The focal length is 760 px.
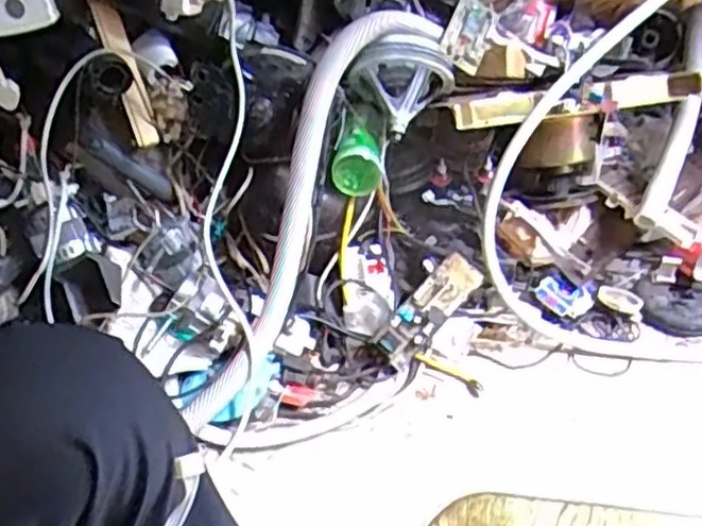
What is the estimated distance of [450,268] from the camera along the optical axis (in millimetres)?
1058

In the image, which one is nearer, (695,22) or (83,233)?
(83,233)

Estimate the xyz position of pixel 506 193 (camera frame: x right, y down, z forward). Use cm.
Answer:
(23.1, -10.3, 114.7)

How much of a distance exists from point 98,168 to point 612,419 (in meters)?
0.789

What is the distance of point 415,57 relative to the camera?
1.016 m

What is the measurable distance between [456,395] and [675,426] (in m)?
0.276

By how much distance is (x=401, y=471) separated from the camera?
0.953 meters

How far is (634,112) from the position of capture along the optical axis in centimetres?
112.0

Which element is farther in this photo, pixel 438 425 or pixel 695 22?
pixel 695 22

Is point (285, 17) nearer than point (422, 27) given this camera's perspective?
No

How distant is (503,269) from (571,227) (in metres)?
0.151

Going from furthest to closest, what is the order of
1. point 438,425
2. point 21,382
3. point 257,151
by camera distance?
point 257,151 → point 438,425 → point 21,382

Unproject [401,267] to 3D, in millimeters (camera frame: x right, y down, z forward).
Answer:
(75, 6, 1135)

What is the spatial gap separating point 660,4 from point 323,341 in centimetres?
65.1

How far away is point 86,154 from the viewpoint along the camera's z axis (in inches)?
42.98

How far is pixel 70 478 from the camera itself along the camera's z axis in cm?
33.5

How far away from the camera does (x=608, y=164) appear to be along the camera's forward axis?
44.55 inches

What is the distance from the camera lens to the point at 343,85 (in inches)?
42.69

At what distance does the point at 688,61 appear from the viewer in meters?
1.222

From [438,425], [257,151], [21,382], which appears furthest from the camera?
[257,151]

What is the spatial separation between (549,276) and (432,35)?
1.278 ft

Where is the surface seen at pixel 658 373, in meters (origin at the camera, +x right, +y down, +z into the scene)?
(0.416, 0.149, 1.048)

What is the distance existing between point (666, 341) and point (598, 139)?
0.306m
